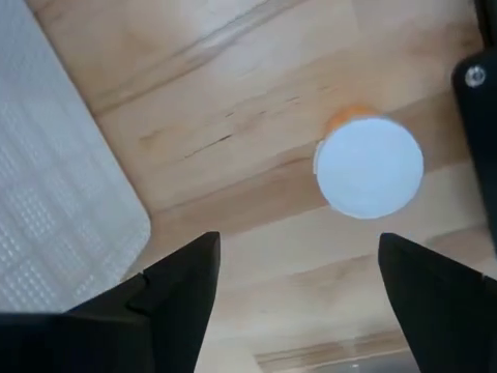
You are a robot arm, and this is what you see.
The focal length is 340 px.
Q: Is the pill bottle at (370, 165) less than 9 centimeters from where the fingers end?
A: yes
